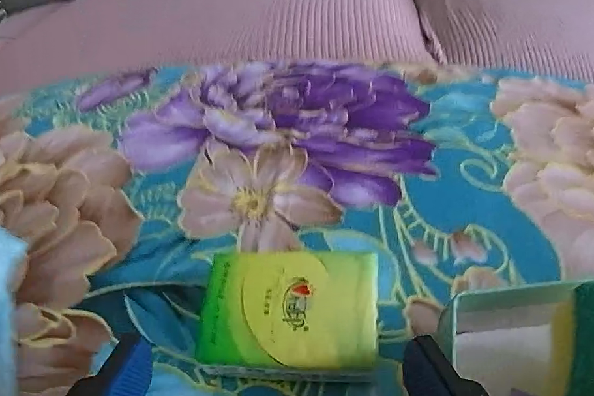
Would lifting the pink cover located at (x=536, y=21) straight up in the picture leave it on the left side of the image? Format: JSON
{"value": "no"}

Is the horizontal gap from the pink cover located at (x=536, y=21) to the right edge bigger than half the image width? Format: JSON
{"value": "no"}

